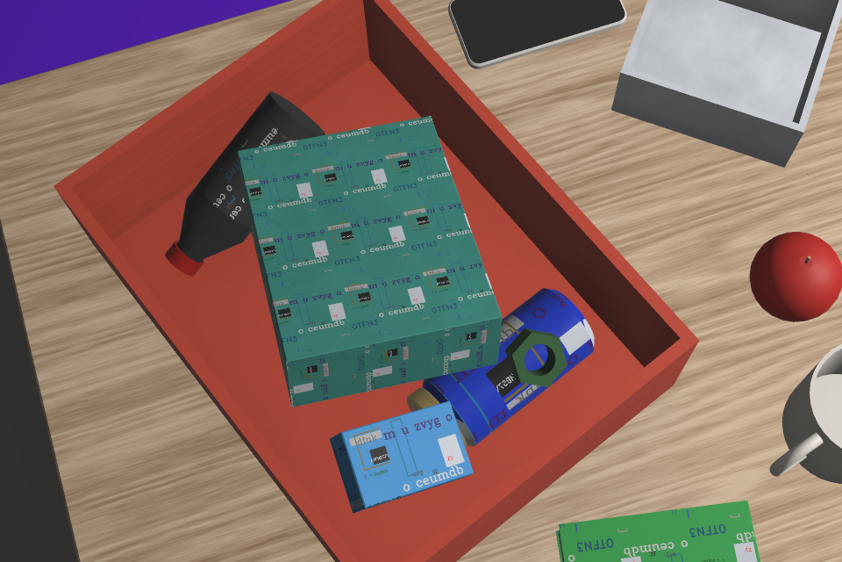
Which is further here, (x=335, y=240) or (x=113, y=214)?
(x=113, y=214)

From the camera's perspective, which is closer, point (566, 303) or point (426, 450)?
point (426, 450)

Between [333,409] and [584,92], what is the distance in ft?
1.172

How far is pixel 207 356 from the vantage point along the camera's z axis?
1098mm

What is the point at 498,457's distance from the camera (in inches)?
41.90

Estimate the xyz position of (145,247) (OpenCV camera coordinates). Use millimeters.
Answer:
(-233, -29, 1132)

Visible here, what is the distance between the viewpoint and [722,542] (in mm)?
1010

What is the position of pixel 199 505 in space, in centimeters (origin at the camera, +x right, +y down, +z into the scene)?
(-17.5, 17.7, 105.9)

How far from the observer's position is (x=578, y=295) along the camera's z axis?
1109 millimetres

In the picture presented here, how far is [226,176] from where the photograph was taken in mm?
1068

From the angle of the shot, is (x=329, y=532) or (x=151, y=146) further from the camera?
(x=151, y=146)

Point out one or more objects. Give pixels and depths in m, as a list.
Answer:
- jar (496, 385): 1.020 m
- mug (809, 425): 0.999 m

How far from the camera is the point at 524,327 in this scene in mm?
1034

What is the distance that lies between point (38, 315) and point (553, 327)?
1.411 feet

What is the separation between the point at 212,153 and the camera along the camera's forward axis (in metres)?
1.132

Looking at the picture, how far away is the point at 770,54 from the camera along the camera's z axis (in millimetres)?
1182

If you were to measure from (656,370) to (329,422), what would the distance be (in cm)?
27.2

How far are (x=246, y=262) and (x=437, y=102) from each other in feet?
0.685
